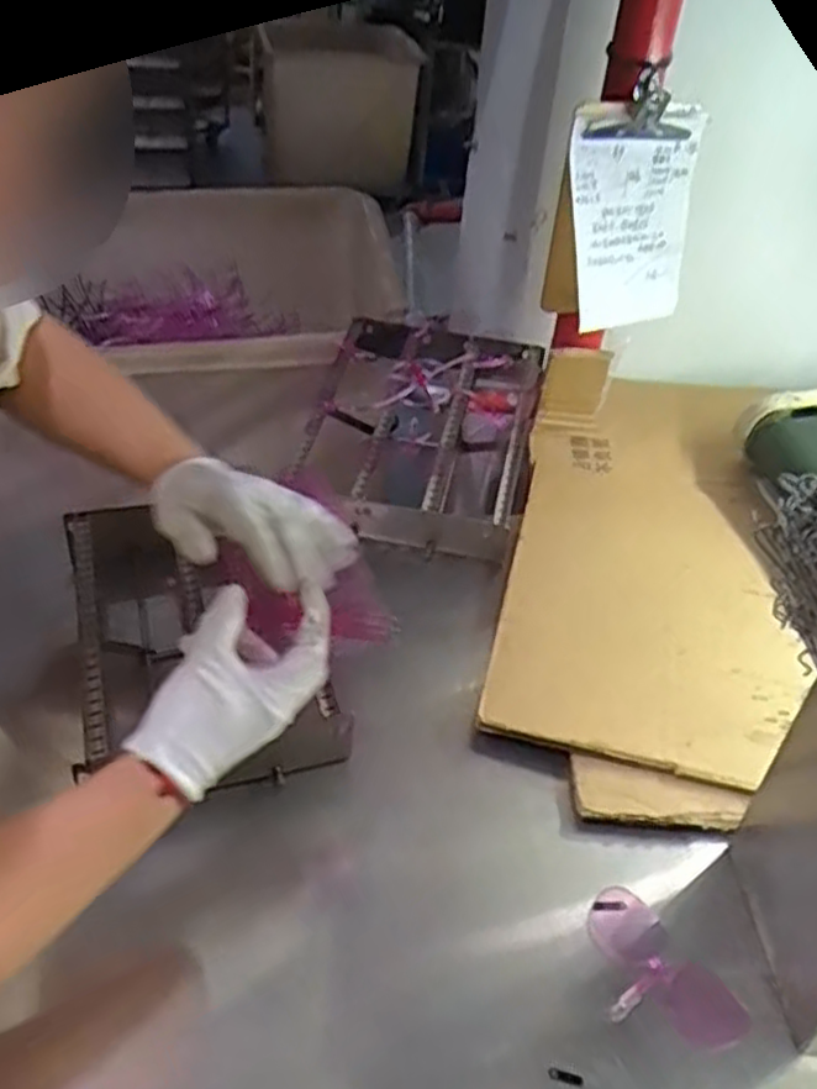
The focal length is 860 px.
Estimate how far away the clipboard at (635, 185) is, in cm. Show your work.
Edges: (647, 68), (604, 332)
True size ≈ 28.3 cm
Size in pixels = √((647 - 604)² + (332 - 68)²) = 267 px
Depth = focal length · true size / size in pixels = 860 · 28.3 / 267 = 91.2 cm
